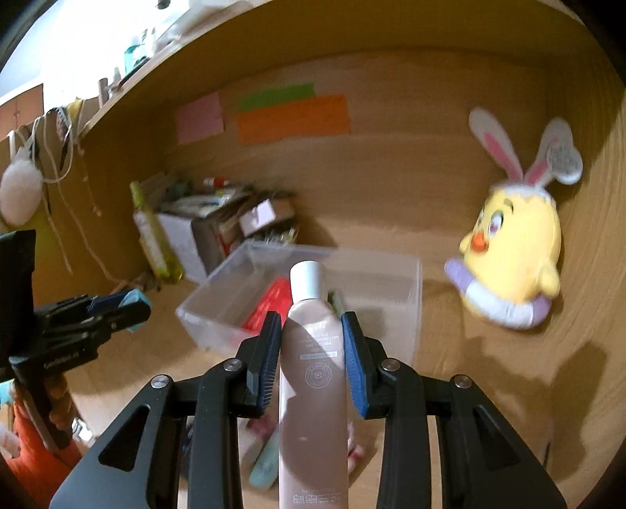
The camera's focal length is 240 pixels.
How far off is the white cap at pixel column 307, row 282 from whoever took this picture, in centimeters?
13.0cm
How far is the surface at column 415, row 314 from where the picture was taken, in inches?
8.4in
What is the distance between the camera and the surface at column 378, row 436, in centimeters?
17.8cm
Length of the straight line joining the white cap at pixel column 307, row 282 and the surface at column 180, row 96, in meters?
0.487m
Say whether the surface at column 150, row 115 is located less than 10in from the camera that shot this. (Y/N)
N
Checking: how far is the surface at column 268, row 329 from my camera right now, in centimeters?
10.3cm
